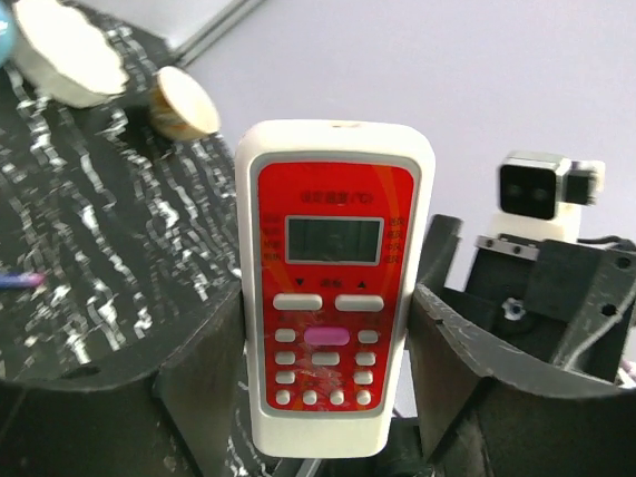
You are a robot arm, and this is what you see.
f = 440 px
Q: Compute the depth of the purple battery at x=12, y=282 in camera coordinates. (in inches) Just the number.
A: 14.3
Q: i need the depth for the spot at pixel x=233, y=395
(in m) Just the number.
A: 0.128
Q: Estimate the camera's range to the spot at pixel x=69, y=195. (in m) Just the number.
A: 0.464
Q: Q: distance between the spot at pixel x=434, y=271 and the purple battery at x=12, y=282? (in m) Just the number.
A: 0.339
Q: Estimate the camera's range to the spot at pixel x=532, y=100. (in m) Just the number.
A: 0.718
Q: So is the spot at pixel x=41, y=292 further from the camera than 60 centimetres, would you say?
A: no
